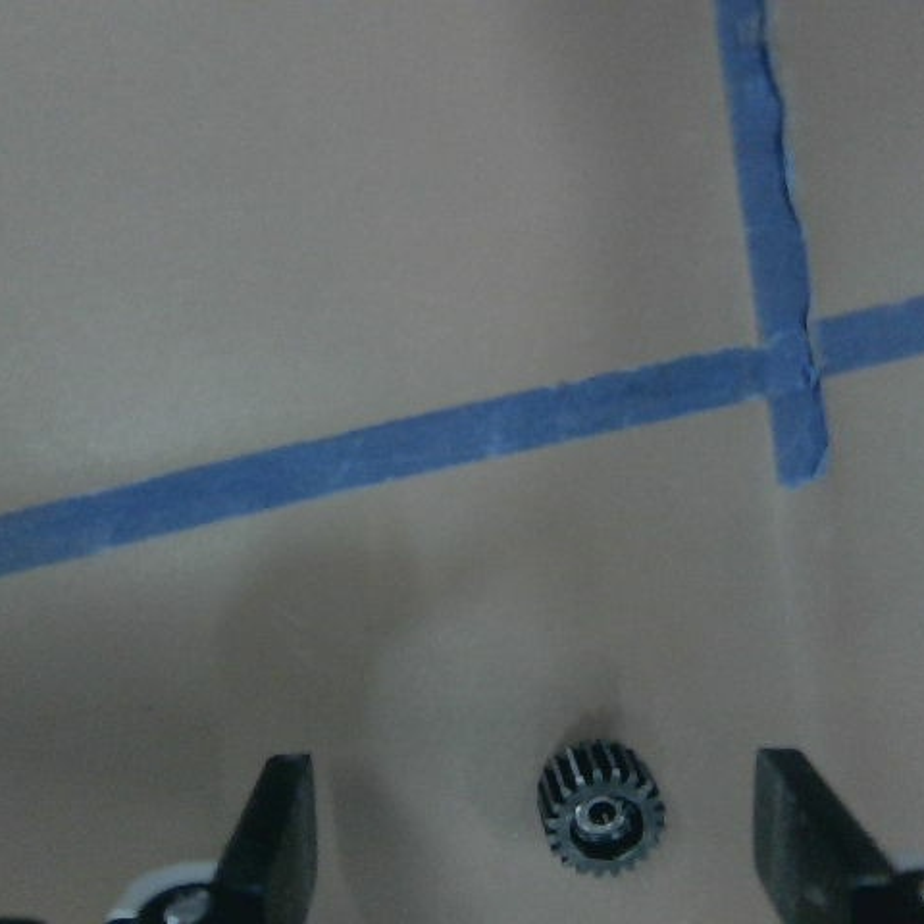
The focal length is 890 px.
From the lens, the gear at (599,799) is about 0.16 metres away.
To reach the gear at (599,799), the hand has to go right.
